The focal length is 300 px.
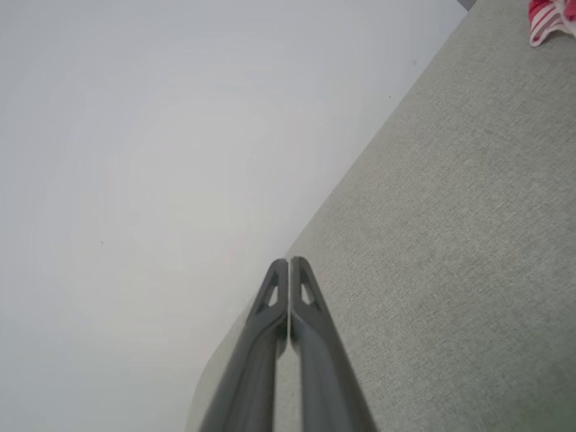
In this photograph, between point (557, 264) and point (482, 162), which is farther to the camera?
point (482, 162)

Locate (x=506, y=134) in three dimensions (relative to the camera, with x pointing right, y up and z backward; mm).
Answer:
(157, 58, -211)

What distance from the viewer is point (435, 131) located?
0.940 ft

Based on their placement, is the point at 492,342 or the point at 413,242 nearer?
the point at 492,342

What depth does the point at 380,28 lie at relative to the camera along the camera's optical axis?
0.517m

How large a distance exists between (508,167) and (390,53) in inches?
16.90

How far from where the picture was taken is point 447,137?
26.6cm

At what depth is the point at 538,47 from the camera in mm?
219

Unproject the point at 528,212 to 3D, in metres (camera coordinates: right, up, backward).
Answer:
(0.142, 0.002, -0.174)

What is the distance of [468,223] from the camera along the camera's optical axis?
208mm

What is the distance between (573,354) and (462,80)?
0.253 metres

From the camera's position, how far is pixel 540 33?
0.216 meters

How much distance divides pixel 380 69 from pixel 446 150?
1.181 ft

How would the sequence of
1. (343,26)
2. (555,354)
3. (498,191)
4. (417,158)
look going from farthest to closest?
(343,26) > (417,158) > (498,191) > (555,354)

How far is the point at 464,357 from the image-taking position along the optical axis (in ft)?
0.574

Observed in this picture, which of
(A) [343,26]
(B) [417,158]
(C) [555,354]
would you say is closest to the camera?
(C) [555,354]

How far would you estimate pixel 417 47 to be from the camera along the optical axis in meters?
0.532

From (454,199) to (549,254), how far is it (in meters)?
0.080

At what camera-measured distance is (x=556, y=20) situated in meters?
0.204

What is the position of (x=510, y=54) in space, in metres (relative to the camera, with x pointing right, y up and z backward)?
(0.187, 0.136, -0.244)

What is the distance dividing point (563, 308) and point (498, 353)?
0.040m

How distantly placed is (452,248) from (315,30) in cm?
46.7

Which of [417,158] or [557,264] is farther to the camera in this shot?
[417,158]
